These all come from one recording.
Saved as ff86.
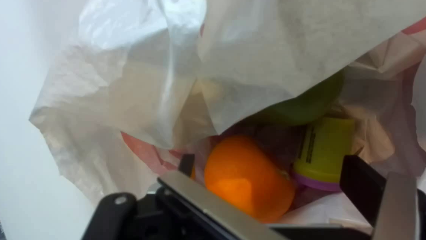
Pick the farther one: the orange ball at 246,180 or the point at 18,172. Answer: The point at 18,172.
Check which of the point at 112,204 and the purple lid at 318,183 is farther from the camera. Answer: The purple lid at 318,183.
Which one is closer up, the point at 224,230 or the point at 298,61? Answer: The point at 224,230.
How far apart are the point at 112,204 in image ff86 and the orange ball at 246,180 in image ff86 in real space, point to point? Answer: 0.114 meters.
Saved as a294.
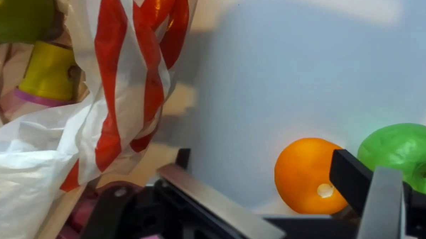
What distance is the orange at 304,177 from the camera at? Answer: 0.241 meters.
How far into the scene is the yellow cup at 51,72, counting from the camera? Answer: 0.243 meters.
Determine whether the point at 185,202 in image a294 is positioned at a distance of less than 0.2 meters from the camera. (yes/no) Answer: Yes.
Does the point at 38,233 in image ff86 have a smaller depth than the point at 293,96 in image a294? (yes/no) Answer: No.
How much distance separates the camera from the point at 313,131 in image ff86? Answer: 0.215 meters.
